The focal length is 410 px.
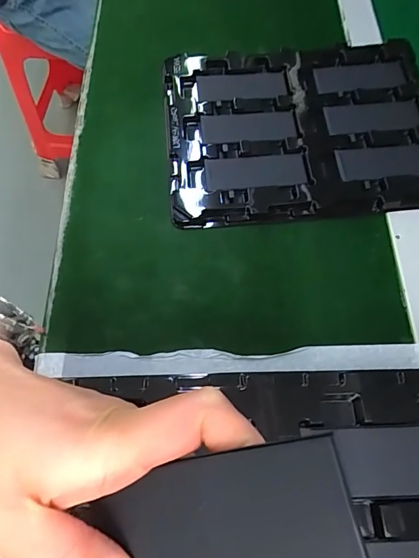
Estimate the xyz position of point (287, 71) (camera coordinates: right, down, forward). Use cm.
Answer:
(8.5, -22.5, 44.8)

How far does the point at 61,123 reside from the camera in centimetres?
151.3

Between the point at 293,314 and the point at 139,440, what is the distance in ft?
0.742

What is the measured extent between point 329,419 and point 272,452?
13.8 centimetres

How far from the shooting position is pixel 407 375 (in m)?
0.261

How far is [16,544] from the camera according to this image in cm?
13.0

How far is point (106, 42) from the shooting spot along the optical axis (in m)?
0.492

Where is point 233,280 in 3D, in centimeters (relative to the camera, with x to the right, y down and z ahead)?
(2.1, 0.1, 35.6)

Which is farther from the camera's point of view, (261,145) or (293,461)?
(261,145)

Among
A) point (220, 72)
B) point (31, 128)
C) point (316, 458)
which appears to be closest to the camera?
point (316, 458)

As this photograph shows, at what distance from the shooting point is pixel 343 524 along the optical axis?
0.389ft

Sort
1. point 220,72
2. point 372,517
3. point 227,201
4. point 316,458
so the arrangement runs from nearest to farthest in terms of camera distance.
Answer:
point 316,458, point 372,517, point 227,201, point 220,72

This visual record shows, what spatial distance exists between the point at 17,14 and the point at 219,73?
63.2cm

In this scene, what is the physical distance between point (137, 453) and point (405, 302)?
0.281 metres

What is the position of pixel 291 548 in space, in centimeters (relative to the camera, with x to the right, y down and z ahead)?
(2.5, 8.1, 12.4)

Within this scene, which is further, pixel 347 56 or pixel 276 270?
pixel 347 56

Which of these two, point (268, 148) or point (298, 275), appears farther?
point (268, 148)

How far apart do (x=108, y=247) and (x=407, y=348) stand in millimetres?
264

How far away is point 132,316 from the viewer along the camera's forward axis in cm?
34.5

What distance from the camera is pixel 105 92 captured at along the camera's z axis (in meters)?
0.446

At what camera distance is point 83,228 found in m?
0.378

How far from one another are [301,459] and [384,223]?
30.0cm

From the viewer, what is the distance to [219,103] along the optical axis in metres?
0.432
